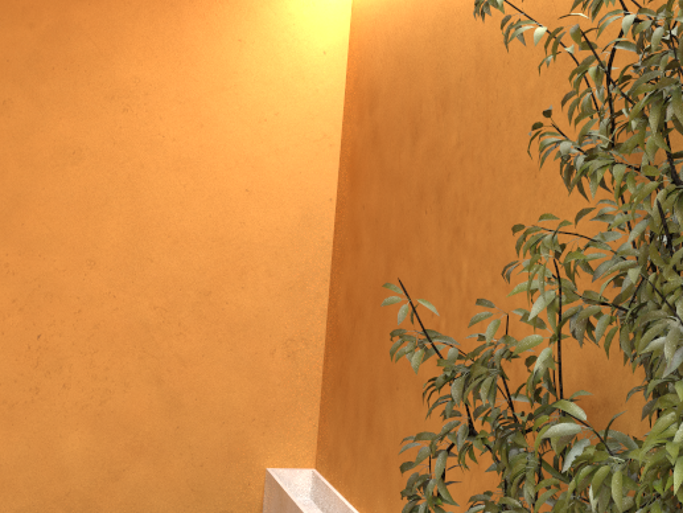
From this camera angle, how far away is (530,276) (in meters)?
2.29

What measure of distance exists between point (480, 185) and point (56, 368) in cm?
247

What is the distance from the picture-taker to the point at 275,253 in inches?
228

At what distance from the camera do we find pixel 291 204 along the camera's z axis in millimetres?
5794

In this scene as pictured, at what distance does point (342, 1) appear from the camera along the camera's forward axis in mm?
5789

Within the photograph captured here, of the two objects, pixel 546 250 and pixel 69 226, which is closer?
pixel 546 250

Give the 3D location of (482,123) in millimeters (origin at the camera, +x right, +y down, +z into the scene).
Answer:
(492, -463, 4065)

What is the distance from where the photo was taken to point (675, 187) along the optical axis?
2.30 metres

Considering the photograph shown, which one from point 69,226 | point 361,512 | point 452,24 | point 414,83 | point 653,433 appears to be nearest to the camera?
point 653,433

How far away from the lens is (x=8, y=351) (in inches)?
216

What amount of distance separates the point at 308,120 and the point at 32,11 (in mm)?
1414

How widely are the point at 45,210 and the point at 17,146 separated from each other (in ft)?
1.07

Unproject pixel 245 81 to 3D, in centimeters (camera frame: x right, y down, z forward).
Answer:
(-47, -86, 569)

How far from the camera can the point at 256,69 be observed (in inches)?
224

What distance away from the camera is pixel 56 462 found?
5.57 meters

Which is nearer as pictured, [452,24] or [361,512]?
[452,24]

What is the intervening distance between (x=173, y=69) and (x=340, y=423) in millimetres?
1861

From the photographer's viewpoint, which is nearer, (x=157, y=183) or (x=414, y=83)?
(x=414, y=83)

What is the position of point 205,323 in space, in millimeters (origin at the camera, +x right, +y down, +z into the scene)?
(-662, 323, 5719)

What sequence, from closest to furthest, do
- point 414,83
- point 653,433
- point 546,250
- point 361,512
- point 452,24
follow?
1. point 653,433
2. point 546,250
3. point 452,24
4. point 414,83
5. point 361,512

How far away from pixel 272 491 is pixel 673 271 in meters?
3.81

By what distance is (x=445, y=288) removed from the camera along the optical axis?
432 cm

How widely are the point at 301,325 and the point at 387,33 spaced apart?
1.54 meters
